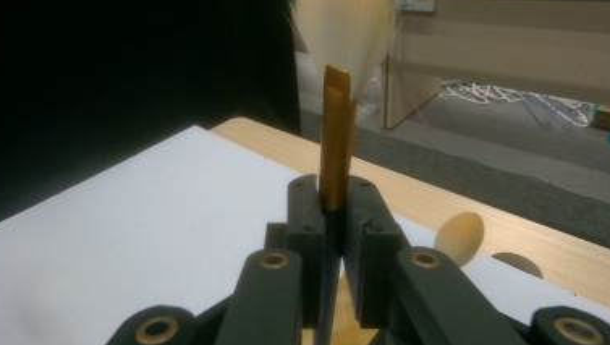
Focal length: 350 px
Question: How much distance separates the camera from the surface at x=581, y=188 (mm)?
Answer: The surface at x=581, y=188 sits 1380 millimeters from the camera.

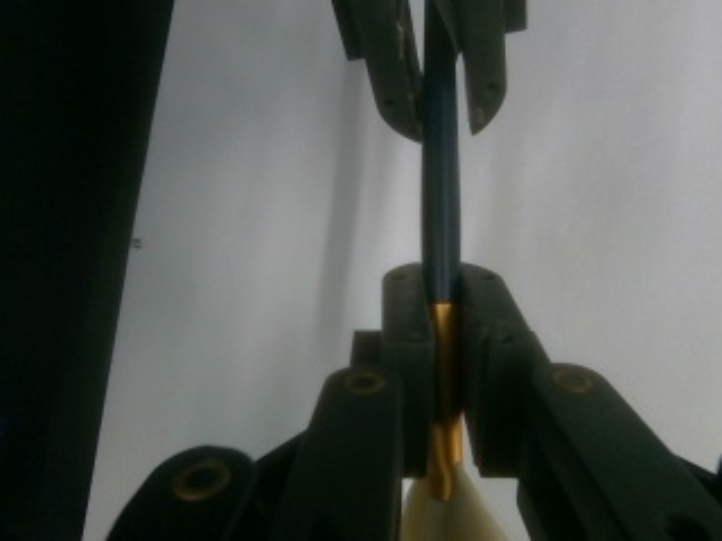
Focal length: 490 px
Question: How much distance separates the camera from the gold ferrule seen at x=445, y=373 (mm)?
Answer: The gold ferrule seen at x=445, y=373 sits 90 millimeters from the camera.

